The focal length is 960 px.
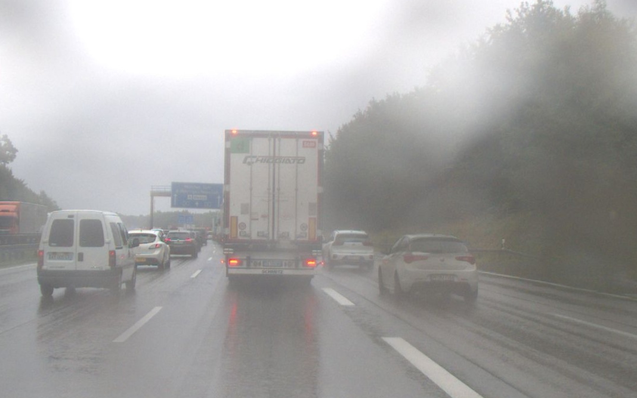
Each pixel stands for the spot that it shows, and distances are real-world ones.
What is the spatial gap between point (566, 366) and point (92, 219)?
13243mm

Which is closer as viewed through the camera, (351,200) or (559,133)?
(351,200)

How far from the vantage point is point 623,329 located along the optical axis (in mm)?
15835

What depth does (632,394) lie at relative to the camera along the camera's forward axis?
924 cm

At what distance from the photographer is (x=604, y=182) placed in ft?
202

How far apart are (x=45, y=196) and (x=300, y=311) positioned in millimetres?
7487

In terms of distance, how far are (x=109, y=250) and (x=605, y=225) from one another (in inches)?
1660

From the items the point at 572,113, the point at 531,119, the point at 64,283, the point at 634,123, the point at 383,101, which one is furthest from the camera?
the point at 634,123

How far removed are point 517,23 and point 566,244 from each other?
94.4 feet

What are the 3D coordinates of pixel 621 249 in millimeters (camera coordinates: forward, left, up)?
(53187, -16517, -2620)

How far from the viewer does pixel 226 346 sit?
976 inches

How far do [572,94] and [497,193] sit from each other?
2179 centimetres

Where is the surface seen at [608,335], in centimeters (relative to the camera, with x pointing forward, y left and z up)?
(1470, -438, -198)

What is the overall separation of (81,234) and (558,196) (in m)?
44.5

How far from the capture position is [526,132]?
6970 centimetres

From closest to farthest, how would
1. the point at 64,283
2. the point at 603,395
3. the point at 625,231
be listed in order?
the point at 603,395, the point at 64,283, the point at 625,231

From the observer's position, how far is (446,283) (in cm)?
2004

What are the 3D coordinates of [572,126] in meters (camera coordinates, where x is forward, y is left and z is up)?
(58.13, -15.13, 4.08)

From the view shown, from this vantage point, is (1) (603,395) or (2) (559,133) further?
(2) (559,133)

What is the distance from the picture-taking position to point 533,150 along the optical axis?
5735 centimetres

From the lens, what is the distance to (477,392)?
929 cm

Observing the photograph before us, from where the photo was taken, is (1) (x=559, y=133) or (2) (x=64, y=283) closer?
(2) (x=64, y=283)

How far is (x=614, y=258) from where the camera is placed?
171 feet
